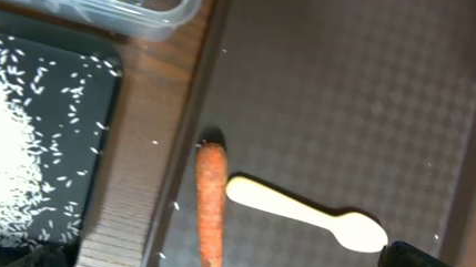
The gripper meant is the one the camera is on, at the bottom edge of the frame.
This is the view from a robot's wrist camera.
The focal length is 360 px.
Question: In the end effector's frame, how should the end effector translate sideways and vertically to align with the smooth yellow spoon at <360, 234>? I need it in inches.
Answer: right 5.2 and down 6.4

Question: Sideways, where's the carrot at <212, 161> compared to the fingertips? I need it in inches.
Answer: left 0.3

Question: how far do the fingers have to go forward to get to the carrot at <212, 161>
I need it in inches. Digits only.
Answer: 7.1

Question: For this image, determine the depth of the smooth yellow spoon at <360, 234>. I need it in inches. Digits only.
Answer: 13.4

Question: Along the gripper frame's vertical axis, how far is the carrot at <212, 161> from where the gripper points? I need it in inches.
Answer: down 2.9

